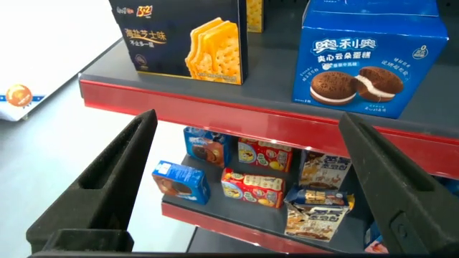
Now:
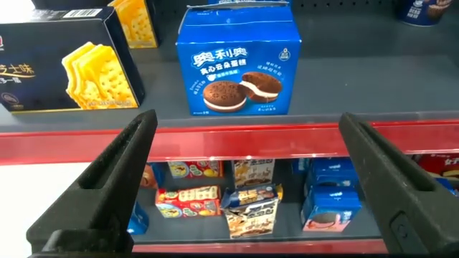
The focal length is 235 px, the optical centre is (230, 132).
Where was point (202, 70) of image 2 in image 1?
[320, 57]
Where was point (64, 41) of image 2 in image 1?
[199, 14]
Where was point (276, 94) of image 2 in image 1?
[392, 95]
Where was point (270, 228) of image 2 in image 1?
[329, 236]
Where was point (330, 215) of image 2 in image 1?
hidden
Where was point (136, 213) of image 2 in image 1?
[203, 184]
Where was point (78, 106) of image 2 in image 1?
[190, 75]
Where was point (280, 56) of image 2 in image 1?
[413, 54]
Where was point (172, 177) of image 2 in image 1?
[238, 160]
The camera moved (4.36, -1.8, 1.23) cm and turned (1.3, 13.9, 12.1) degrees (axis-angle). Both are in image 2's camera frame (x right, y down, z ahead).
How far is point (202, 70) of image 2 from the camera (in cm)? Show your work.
Match in image 1: (320, 57)
Lens distortion: small
Without the rotation = (320, 57) rotated by (-1.3, -13.9, -12.1) degrees = (243, 56)
Shift in x = 243 - 202 = 41 px
Pixels from centre = 243 - 230 = 13 px
Depth = (focal length * move right - pixels from centre * move ahead) / shift = (235 * 4.36 - 13 * 1.23) / 41 = (1024.6 - 15.99) / 41 = 1008.61 / 41 = 24.6 cm
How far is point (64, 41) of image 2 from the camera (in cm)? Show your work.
Match in image 1: (199, 14)
Lens distortion: small
Without the rotation = (199, 14) rotated by (-1.3, -13.9, -12.1) degrees = (113, 28)
Shift in x = 113 - 64 = 49 px
Pixels from centre = 113 - 230 = -117 px
Depth = (focal length * move right - pixels from centre * move ahead) / shift = (235 * 4.36 - (-117) * 1.23) / 49 = (1024.6 - (-143.91)) / 49 = 1168.51 / 49 = 23.8 cm
